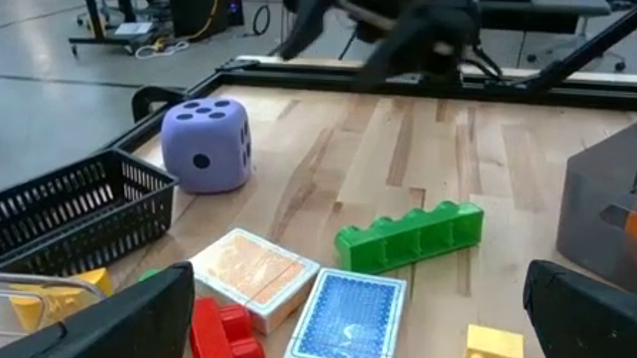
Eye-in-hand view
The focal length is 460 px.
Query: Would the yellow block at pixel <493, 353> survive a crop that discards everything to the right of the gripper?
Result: no
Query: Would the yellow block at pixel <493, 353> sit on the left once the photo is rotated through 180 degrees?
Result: yes
